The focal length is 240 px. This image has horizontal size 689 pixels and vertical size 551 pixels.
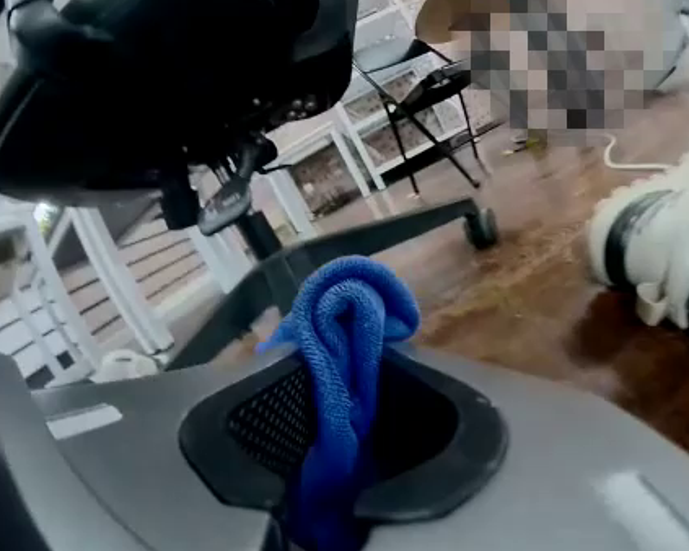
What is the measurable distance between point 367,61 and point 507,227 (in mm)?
1043

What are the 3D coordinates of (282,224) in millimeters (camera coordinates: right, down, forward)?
(-592, -475, 2261)

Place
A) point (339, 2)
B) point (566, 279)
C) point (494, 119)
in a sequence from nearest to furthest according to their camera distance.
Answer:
1. point (339, 2)
2. point (566, 279)
3. point (494, 119)

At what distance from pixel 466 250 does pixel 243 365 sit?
0.440 meters

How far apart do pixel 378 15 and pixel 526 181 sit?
2.169 meters

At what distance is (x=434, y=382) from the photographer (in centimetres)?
7.3

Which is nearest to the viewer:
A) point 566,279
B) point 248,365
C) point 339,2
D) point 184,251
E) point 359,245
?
point 248,365

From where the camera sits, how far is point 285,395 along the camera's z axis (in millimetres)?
81

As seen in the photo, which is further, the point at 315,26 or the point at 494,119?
the point at 494,119

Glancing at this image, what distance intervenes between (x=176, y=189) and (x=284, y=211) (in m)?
2.030

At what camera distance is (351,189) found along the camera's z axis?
2634mm

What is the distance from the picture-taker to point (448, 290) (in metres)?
0.362

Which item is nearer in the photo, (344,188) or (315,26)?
(315,26)

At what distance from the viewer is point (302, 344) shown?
0.090 m

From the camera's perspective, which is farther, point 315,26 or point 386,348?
point 315,26

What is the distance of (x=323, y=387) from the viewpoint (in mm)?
91

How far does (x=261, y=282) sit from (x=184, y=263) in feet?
9.232

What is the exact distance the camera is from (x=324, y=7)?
16.6 centimetres

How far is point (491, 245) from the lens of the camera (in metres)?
0.394

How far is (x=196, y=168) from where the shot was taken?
0.333 m

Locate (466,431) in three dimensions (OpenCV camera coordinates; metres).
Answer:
(0.029, 0.039, 0.054)

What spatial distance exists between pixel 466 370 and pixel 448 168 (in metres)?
1.498

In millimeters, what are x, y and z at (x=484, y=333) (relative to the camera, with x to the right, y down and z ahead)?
(154, 70, 257)
